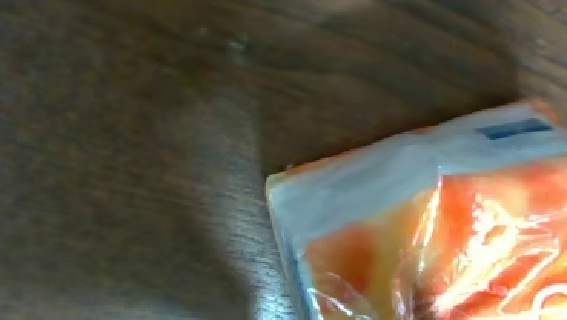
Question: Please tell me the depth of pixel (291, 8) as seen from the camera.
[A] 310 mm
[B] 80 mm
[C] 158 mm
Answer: [B] 80 mm

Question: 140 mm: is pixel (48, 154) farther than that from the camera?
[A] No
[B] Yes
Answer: [A] No

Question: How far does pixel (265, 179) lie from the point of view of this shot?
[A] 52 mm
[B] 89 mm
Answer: [B] 89 mm

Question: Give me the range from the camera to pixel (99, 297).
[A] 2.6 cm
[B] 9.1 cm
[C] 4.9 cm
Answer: [B] 9.1 cm

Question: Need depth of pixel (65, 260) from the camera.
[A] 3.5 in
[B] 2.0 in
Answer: [A] 3.5 in

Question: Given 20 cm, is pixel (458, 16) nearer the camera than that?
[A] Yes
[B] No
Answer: [A] Yes

